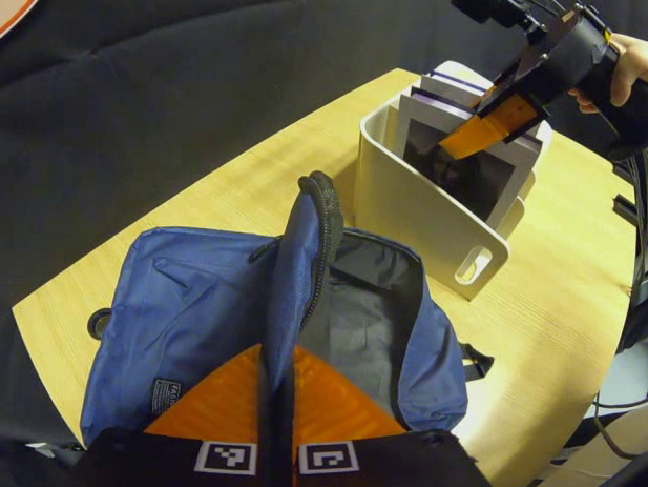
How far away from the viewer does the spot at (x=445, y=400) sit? about 33.7 centimetres
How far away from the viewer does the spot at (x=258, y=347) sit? about 13.8 centimetres
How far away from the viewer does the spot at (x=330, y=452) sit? about 7.0 centimetres
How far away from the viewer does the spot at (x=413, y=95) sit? about 34.5 centimetres
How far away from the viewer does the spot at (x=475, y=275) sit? about 44.7 centimetres
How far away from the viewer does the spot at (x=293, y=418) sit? about 9.1 centimetres
